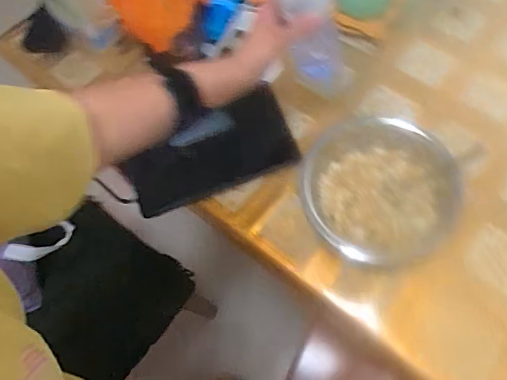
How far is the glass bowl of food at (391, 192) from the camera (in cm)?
57.9
